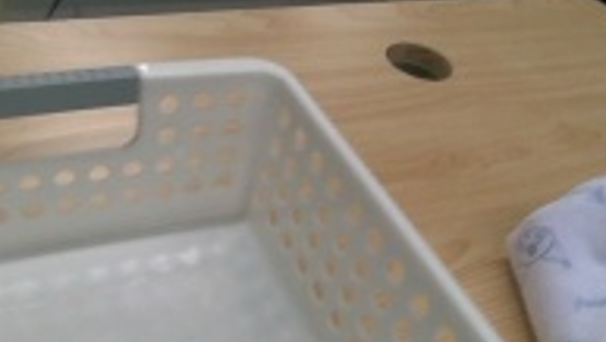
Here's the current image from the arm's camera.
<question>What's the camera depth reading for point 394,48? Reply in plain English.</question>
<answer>The depth is 20 inches.</answer>
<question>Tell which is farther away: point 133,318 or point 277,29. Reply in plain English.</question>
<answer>Point 277,29.</answer>
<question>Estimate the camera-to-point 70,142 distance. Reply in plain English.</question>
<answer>The camera is 14 inches from point 70,142.</answer>
